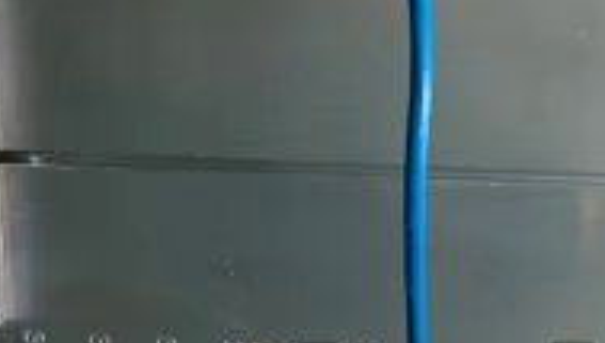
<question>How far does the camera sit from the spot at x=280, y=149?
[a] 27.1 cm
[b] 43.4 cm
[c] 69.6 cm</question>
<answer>[a] 27.1 cm</answer>
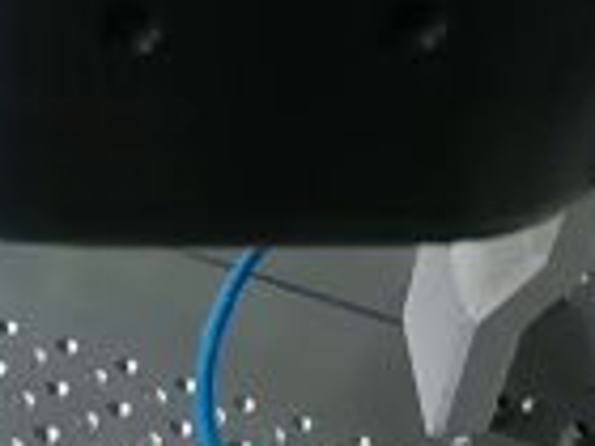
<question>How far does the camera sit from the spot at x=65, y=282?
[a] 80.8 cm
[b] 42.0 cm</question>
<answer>[b] 42.0 cm</answer>
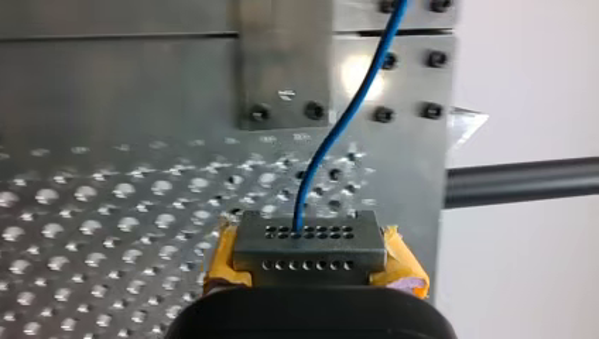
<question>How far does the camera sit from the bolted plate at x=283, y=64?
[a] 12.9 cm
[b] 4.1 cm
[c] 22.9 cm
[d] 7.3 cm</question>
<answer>[c] 22.9 cm</answer>
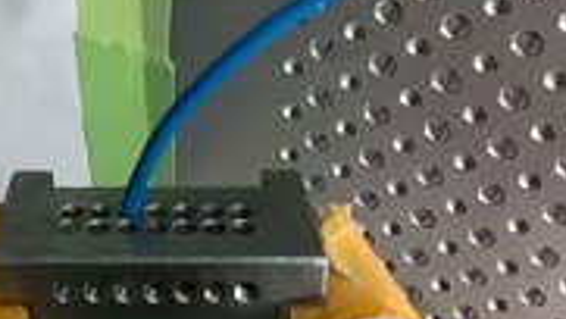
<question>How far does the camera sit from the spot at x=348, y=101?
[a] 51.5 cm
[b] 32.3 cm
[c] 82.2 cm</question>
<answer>[b] 32.3 cm</answer>
